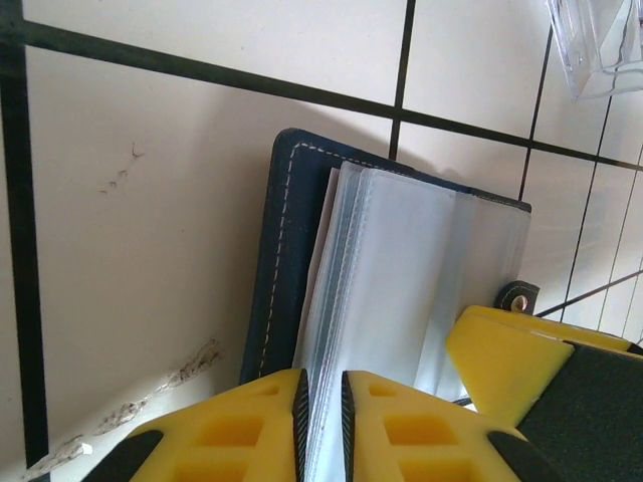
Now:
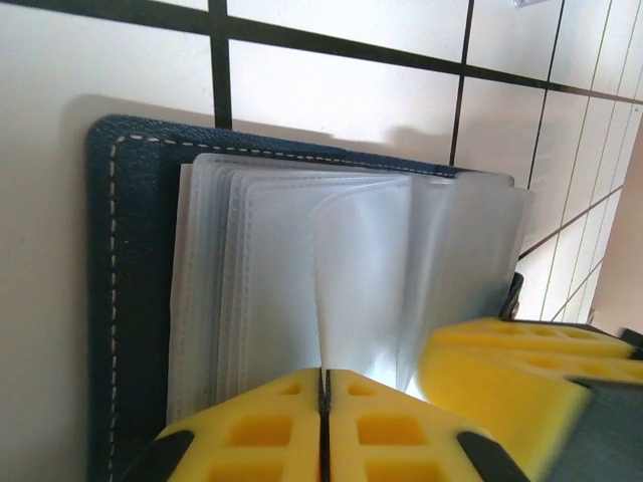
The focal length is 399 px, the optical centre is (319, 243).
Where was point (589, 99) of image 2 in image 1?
[636, 173]
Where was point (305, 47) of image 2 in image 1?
[436, 126]
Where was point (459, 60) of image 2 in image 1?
[528, 137]
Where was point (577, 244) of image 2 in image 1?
[626, 308]
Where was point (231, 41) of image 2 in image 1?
[401, 122]
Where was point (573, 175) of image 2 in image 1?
[621, 239]
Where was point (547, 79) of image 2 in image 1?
[596, 154]
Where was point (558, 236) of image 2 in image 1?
[606, 292]
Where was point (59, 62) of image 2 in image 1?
[331, 129]
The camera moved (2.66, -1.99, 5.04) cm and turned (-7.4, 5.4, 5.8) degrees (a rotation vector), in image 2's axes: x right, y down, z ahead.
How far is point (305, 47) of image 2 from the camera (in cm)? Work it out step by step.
Same point in image 1: (436, 126)
Lens distortion: small
With the camera's turn undone = (436, 126) rotated by (7.4, -5.4, -5.8) degrees = (386, 61)
Parallax in x = 386 - 305 = 81 px
Pixels from centre = 386 - 319 = 67 px
Depth = (focal length × move right - pixels from centre × move ahead) / parallax = (399 × 2.66 - 67 × 5.04) / 81 = (1061.34 - 337.68) / 81 = 723.66 / 81 = 8.9 cm
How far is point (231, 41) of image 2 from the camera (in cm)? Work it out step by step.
Same point in image 1: (401, 122)
Lens distortion: small
With the camera's turn undone = (401, 122) rotated by (7.4, -5.4, -5.8) degrees = (350, 59)
Parallax in x = 350 - 231 = 119 px
Pixels from centre = 350 - 319 = 31 px
Depth = (focal length × move right - pixels from centre × move ahead) / parallax = (399 × 2.66 - 31 × 5.04) / 119 = (1061.34 - 156.24) / 119 = 905.1 / 119 = 7.6 cm
